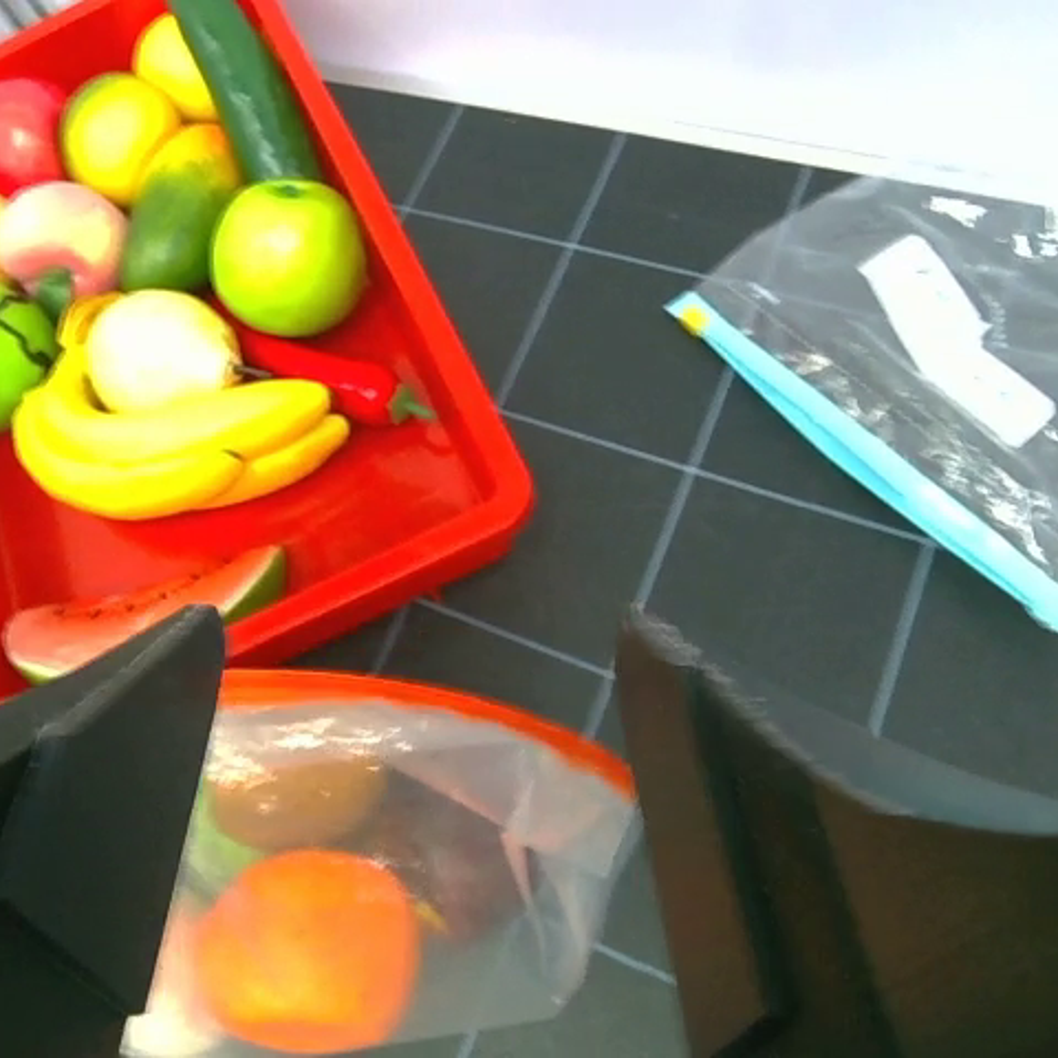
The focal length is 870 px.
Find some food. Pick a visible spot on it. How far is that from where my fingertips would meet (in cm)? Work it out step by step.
Where the fingertips would meet: pixel (414, 632), depth ≈ 14.9 cm
Food: pixel (47, 640), depth ≈ 42.0 cm
Forward = object depth - fingertip depth = 42.0 - 14.9 = 27.1 cm
Right of the fingertips ≈ -18.5 cm
Down from the fingertips ≈ 3.7 cm
Total distance = sqrt(forward^2 + right^2 + down^2) = sqrt(27.1^2 + (-18.5)^2 + 3.7^2) = 33.0 cm
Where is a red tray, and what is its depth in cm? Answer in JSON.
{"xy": [424, 501], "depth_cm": 43.6}
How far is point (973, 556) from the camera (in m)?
0.36
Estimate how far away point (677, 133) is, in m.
0.49
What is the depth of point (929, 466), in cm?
37.2
